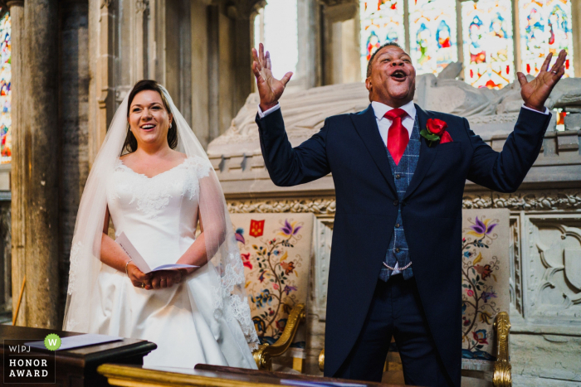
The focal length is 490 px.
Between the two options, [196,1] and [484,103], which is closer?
[484,103]

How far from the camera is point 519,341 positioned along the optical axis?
7.97 ft

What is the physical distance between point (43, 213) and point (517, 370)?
3.70 meters

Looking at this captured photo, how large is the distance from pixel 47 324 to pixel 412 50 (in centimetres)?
545

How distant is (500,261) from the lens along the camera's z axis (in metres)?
2.28

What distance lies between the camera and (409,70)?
62.9 inches

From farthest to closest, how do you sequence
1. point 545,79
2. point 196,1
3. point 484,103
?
point 196,1, point 484,103, point 545,79

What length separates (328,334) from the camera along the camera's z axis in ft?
5.02

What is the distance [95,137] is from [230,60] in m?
2.55

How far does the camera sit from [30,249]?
4.10 meters

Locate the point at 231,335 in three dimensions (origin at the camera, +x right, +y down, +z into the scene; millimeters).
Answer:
(-239, 581, 1985)

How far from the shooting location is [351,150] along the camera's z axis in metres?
1.58

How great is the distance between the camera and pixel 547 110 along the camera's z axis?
4.75 feet

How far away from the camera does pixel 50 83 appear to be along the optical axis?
13.8ft

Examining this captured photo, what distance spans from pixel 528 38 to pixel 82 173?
17.7 feet

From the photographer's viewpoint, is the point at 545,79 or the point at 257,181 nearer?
the point at 545,79

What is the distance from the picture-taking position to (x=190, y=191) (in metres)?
2.02

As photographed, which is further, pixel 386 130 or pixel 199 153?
pixel 199 153

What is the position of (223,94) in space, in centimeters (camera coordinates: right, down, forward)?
(-82, -122, 592)

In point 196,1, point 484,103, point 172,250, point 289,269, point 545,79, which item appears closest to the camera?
point 545,79

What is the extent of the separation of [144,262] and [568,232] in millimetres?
2053

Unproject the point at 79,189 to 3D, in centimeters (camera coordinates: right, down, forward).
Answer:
(-184, -4, 423)

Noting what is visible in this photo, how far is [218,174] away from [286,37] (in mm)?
3195
